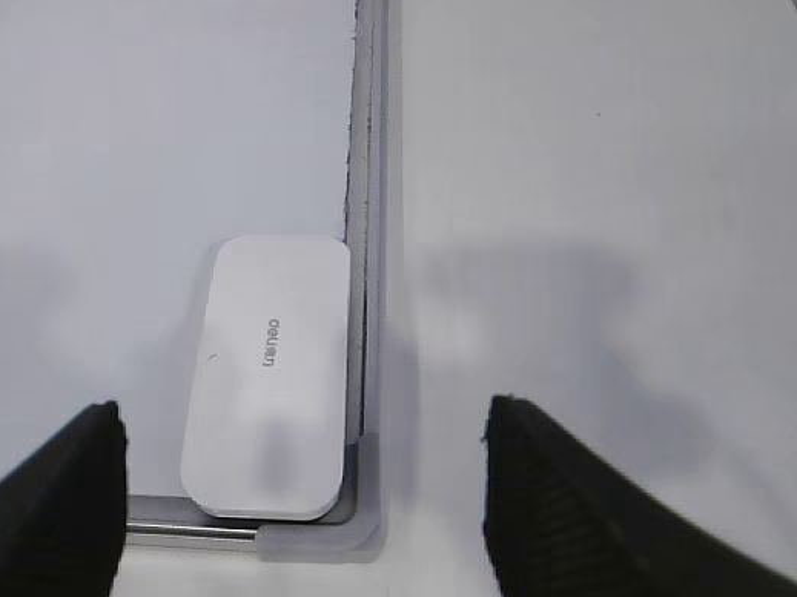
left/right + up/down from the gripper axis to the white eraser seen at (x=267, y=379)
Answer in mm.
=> left by 12mm / down by 98mm
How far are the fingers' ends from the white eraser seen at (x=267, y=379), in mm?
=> ~206mm
